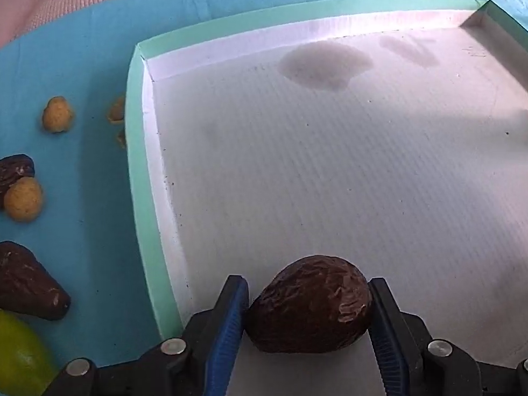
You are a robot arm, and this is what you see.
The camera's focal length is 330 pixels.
open gripper how much for the dark brown wrinkled date at column 316, row 308? Roughly 4.0 centimeters.
Say the depth of the dark brown wrinkled date at column 316, row 308. Roughly 10.0 centimeters.
